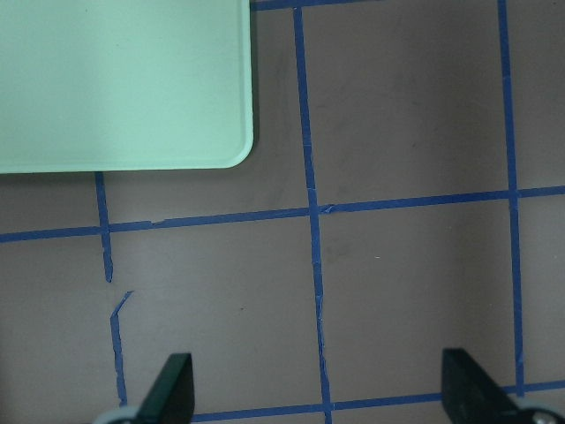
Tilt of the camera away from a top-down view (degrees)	5
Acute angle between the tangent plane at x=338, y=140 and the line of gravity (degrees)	90
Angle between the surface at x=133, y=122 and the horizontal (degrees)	1
